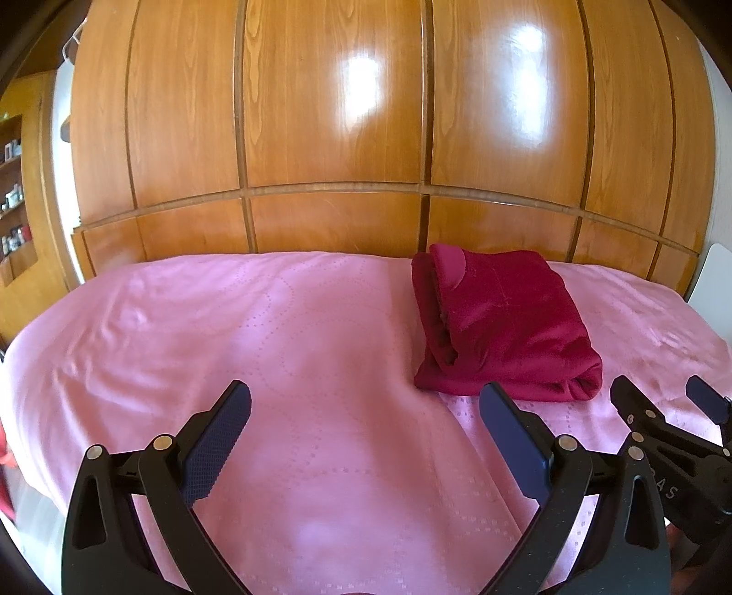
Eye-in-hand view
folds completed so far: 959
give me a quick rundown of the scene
A wide pink cover is spread out in front of a shiny wood-panelled backing, with a folded dark red cloth lying towards the right. Black gripper fingers reach in from the bottom and right edges. At the far left there are wooden shelves holding small items.
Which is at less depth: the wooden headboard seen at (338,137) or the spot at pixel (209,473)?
The spot at pixel (209,473).
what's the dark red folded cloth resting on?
The dark red folded cloth is on top of the pink cover.
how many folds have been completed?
959 folds have been completed so far.
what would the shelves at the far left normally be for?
Storing or displaying small items
